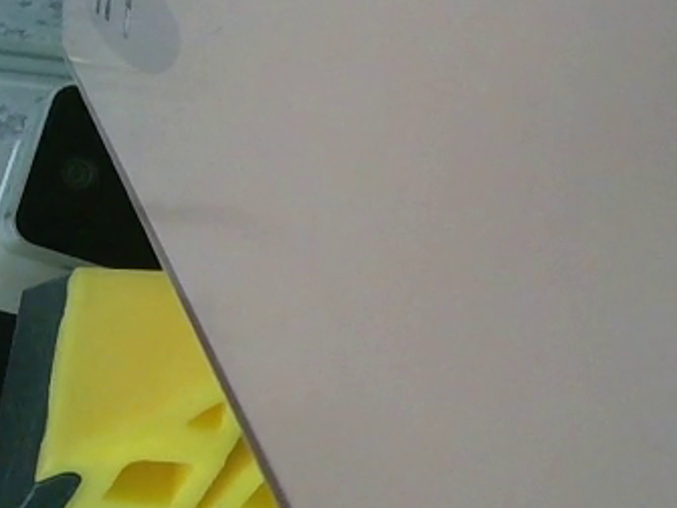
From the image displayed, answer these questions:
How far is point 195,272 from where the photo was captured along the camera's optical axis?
91mm

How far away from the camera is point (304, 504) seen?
67 mm

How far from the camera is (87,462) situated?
0.361 ft

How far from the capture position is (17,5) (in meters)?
0.781

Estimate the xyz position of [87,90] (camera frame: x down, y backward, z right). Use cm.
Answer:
(-3.1, -15.0, -4.8)

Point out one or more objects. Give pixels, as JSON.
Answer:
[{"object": "box wall", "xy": [587, 177]}]

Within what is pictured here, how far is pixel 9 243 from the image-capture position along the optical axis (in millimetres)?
185

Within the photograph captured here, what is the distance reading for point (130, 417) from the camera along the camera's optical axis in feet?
0.363

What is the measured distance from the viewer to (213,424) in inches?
4.42

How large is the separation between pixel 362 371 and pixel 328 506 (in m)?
0.013

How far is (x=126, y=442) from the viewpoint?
11.0 cm

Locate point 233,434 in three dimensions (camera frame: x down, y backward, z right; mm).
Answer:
(26, -115, -15)
